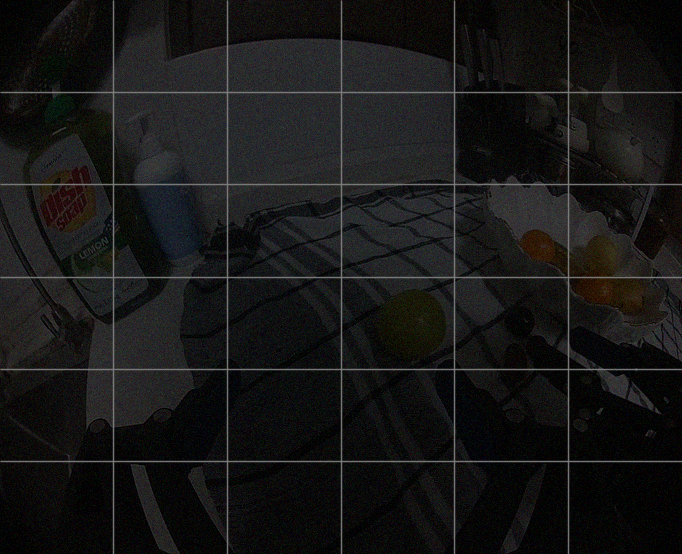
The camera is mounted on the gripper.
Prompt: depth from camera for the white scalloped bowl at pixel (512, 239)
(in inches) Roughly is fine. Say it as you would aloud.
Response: Seven inches

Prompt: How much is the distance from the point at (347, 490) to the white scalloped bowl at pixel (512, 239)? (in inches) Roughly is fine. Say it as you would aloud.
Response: Nine inches

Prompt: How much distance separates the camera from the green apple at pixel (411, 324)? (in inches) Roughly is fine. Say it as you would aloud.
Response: Six inches

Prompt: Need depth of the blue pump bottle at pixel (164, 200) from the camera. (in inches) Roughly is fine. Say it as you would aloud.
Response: Eight inches

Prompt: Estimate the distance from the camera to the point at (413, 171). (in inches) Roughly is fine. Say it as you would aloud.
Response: Seventeen inches

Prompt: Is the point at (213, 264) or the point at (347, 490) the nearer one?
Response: The point at (347, 490)

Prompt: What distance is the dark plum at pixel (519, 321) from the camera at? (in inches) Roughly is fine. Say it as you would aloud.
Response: Seven inches

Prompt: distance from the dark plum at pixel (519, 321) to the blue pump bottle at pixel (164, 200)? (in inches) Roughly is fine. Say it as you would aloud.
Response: Fourteen inches

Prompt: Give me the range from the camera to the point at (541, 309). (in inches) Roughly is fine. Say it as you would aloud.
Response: Eight inches

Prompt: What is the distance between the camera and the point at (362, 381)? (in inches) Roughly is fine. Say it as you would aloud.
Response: Seven inches

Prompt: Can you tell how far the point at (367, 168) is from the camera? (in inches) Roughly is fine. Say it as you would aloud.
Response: Fifteen inches

